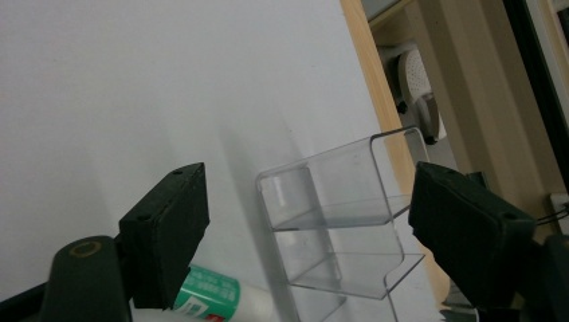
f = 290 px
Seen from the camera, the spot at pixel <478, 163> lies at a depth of 119.3 cm.
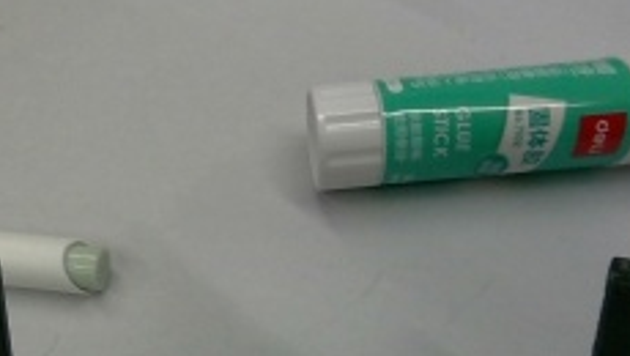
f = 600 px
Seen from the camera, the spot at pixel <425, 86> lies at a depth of 14.0 cm.
